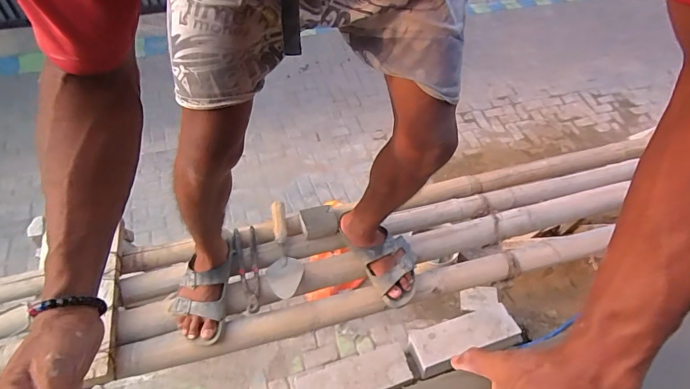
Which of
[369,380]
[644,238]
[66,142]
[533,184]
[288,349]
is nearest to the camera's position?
[644,238]

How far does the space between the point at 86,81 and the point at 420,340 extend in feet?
6.723

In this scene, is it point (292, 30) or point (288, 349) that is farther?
point (288, 349)

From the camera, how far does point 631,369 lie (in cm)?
29.1

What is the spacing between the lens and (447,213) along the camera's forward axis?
106.2 centimetres

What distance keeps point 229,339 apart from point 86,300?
0.526 m

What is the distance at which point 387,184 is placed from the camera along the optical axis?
29.40 inches

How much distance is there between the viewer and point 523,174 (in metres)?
1.134

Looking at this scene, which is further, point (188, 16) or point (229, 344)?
point (229, 344)

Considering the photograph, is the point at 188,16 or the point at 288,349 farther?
the point at 288,349

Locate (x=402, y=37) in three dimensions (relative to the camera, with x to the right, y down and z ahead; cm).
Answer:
(7.6, -21.0, 55.0)

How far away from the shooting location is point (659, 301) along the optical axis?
275 mm

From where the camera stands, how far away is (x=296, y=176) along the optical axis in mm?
2814

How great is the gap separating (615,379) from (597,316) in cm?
4.4

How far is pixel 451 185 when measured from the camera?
1.119m

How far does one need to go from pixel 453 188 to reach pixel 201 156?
2.433ft

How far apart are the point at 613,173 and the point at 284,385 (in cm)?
172.5

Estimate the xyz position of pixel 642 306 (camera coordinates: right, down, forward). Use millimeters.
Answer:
(203, 76, 281)

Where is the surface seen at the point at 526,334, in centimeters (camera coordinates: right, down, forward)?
(92.5, 71.3, 209.8)

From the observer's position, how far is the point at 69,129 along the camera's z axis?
1.205ft

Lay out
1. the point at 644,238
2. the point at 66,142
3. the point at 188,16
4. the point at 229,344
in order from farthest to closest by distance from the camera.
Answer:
the point at 229,344
the point at 188,16
the point at 66,142
the point at 644,238

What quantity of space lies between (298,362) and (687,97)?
217.5 centimetres

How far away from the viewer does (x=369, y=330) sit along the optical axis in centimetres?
225.3
